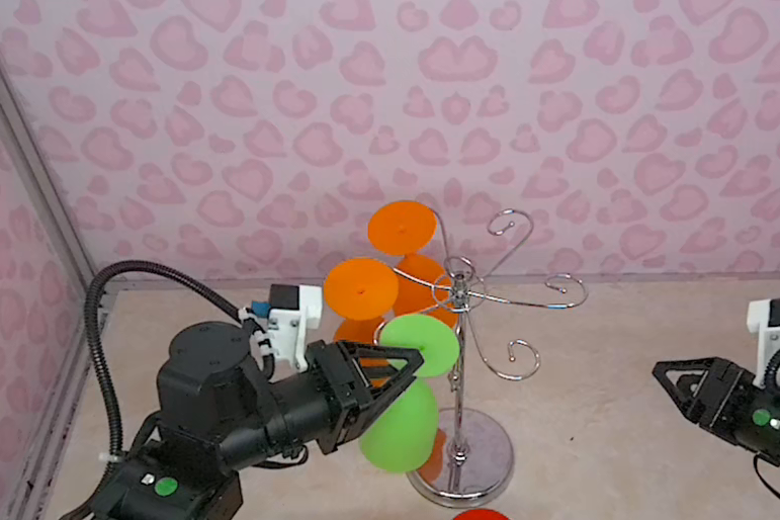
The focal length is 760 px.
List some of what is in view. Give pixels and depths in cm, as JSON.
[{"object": "chrome wine glass rack", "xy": [464, 468], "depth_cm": 101.4}]
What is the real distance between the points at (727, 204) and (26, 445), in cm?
110.0
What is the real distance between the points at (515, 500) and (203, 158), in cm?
64.7
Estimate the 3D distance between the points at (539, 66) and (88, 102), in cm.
60.2
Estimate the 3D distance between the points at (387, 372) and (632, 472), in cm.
47.5
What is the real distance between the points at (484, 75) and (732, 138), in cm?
37.1
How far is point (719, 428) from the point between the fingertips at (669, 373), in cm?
10.9
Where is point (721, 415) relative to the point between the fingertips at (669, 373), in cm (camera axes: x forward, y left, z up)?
-10.5, -1.2, -3.4
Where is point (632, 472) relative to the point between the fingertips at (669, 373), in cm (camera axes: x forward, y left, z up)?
21.8, -2.5, -14.0
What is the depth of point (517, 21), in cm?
94.7
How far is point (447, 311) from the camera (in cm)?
77.4
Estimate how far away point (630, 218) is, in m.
1.176
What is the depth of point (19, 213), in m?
1.072
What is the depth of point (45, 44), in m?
0.949
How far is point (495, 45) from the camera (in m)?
0.970
